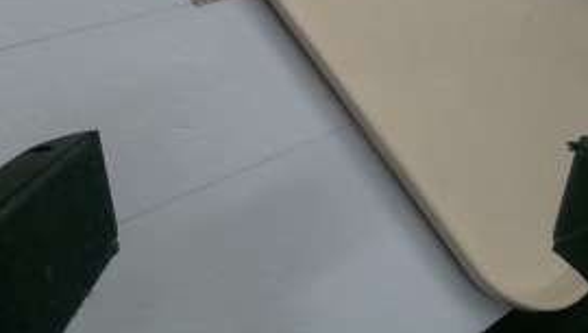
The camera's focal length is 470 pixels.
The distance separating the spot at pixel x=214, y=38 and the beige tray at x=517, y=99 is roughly 0.161 m.
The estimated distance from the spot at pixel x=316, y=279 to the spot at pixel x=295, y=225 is 0.024 m.
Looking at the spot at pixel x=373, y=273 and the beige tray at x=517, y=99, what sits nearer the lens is the spot at pixel x=373, y=273.
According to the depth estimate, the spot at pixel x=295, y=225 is 0.191 m from the camera.
